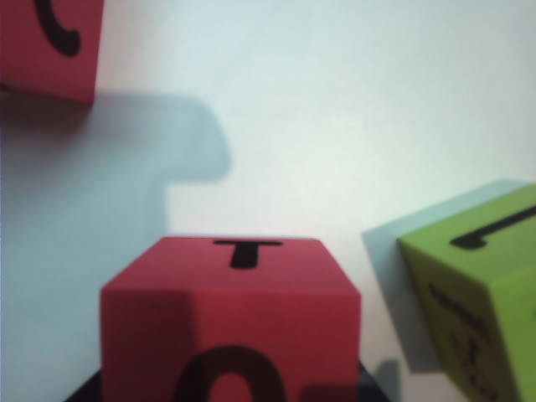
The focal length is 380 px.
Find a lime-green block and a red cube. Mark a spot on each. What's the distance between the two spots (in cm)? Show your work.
Lime-green block: pixel (471, 261), depth ≈ 9.2 cm
Red cube: pixel (222, 320), depth ≈ 7.4 cm
Difference in the image plane ≈ 5.8 cm
Depth difference = 9.2 − 7.4 = 1.8 cm
Straight-line distance = √(difference in the image plane² + depth difference²) = √(5.8² + 1.8²) = 6.1 cm
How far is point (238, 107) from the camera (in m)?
0.121
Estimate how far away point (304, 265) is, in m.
0.095
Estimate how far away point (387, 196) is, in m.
0.127
